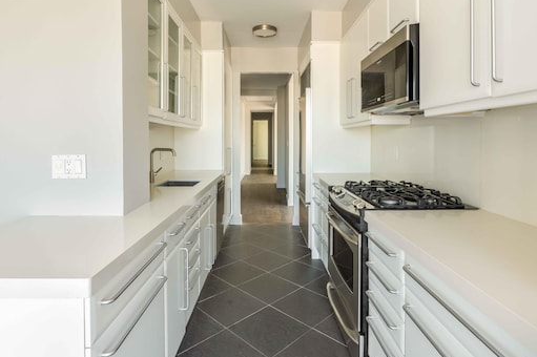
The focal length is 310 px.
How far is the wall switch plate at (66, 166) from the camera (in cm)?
154.2
